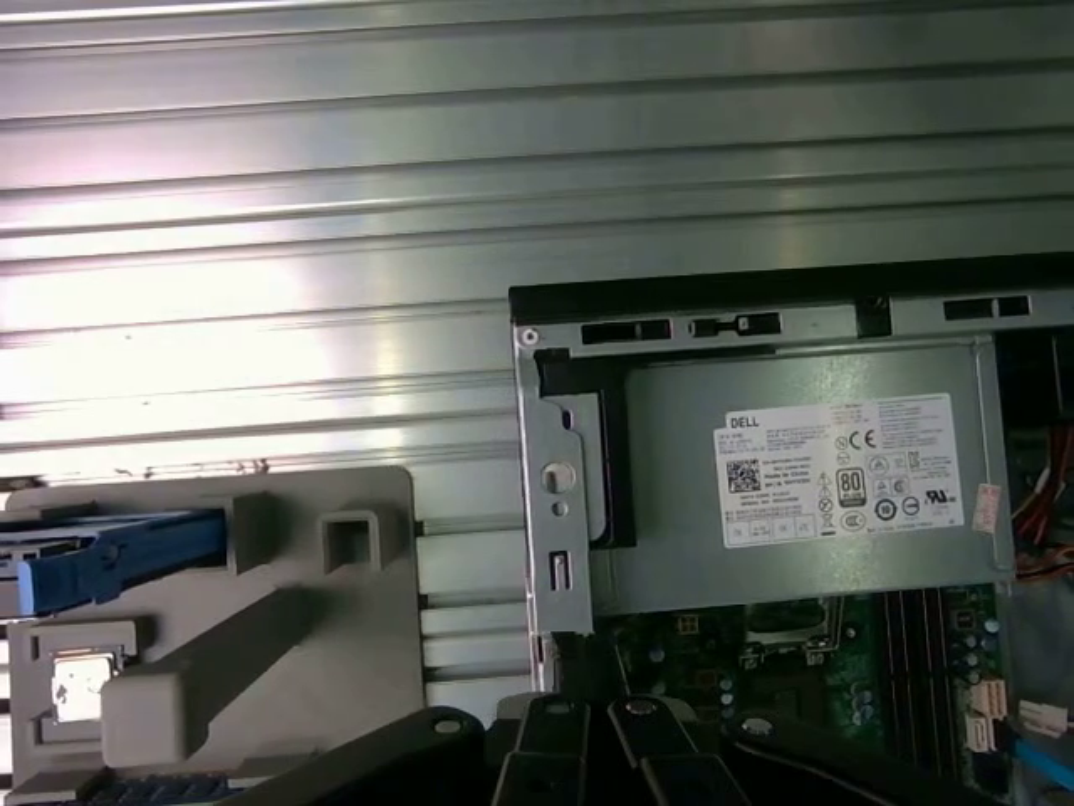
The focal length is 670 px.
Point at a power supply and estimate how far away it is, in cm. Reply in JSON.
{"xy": [806, 479], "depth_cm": 20.8}
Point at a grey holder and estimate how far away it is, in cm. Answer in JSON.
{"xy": [319, 622], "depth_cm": 35.5}
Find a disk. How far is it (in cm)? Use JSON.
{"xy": [114, 560], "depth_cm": 23.5}
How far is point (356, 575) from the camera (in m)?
0.357
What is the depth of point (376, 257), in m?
0.369
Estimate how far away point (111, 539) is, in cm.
23.5
